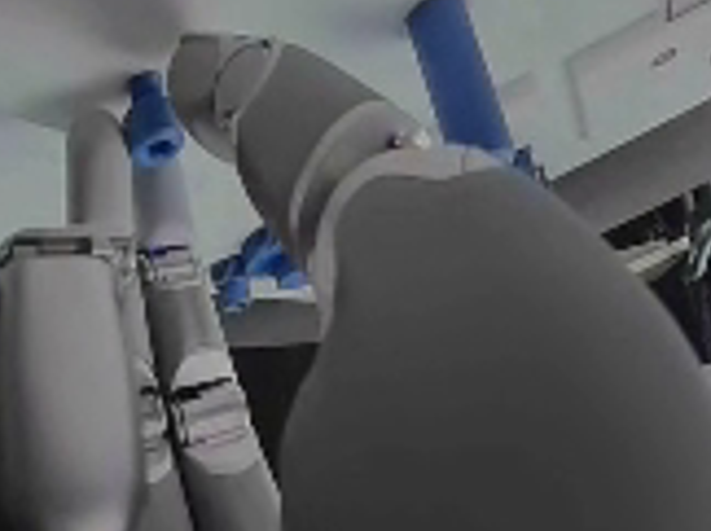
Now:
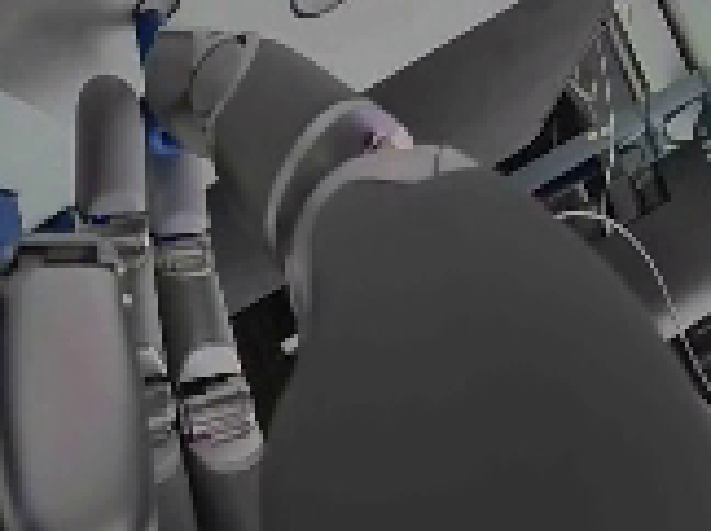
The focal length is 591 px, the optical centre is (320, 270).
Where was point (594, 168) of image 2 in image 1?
out of view
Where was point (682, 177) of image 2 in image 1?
out of view
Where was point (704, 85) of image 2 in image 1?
out of view
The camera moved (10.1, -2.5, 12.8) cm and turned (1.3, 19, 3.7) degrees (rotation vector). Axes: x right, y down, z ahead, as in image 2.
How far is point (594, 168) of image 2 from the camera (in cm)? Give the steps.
Same point in image 1: out of view, so can't triangulate
Estimated depth ≈ 143.6 cm
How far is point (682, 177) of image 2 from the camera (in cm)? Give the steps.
Same point in image 1: out of view, so can't triangulate
Estimated depth ≈ 146.0 cm
